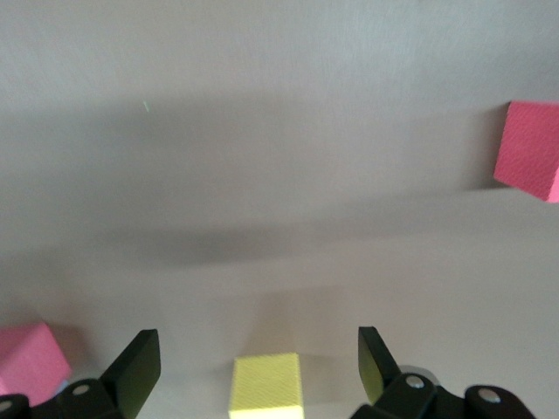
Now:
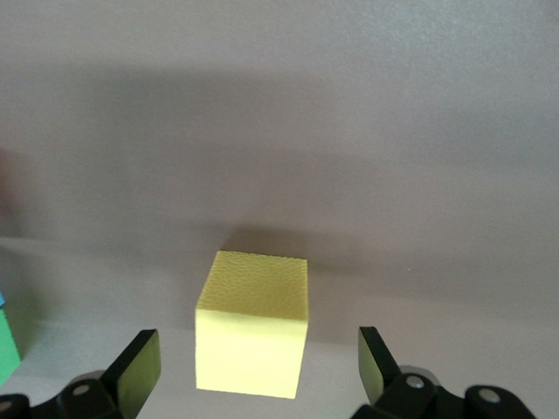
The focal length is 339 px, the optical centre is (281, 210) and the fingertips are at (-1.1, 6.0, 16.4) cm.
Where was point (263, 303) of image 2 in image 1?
[270, 397]
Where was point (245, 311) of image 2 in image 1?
[260, 406]
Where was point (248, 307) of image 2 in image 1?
[261, 402]
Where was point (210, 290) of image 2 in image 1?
[236, 394]
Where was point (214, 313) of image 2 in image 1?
[240, 412]
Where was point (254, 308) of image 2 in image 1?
[265, 402]
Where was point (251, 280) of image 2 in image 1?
[260, 380]
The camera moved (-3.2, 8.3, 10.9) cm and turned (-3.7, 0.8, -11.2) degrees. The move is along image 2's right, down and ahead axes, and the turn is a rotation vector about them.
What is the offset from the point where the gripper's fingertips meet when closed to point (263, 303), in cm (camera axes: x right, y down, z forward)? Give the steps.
Same point in image 1: (270, 397)
Lens distortion: small
With the camera's turn undone = (270, 397) rotated by (3.7, -0.8, 11.2) degrees = (233, 364)
Shift in y = 364 − 303 = 61 px
Pixels from centre = 364 − 210 = 154 px
Depth = (focal length × move down − pixels from centre × move ahead) ÷ shift = (339 × 8.3 − 154 × 10.9) ÷ 61 = (2813.7 − 1678.6) ÷ 61 = 1135.1 ÷ 61 = 18.6 cm
Right of the camera = (x − centre x) × depth ÷ focal length = (263 − 281) × 18.6 ÷ 339 = -1.0 cm
Down from the camera = (y − centre y) × depth ÷ focal length = (303 − 210) × 18.6 ÷ 339 = 5.1 cm
From the fingertips = (right, down, depth) − fingertips = (-1.0, 5.1, 18.6) − (-1.1, 6.0, 16.4) = (0.1, -0.9, 2.2) cm
Would the fingertips close on that exact spot? no
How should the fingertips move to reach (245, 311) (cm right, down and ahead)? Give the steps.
Same point in image 1: (260, 406)
Lens distortion: small
With the camera's turn undone = (260, 406) rotated by (3.7, -0.8, 11.2) degrees = (222, 370)
Shift in y = 370 − 311 = 59 px
Pixels from centre = 370 − 210 = 160 px
Depth = (focal length × move down − pixels from centre × move ahead) ÷ shift = (339 × 8.3 − 160 × 10.9) ÷ 59 = (2813.7 − 1744) ÷ 59 = 1069.7 ÷ 59 = 18.1 cm
Right of the camera = (x − centre x) × depth ÷ focal length = (245 − 281) × 18.1 ÷ 339 = -1.9 cm
Down from the camera = (y − centre y) × depth ÷ focal length = (311 − 210) × 18.1 ÷ 339 = 5.4 cm
From the fingertips = (right, down, depth) − fingertips = (-1.9, 5.4, 18.1) − (-1.1, 6.0, 16.4) = (-0.8, -0.6, 1.7) cm
Would the fingertips close on that exact spot? no
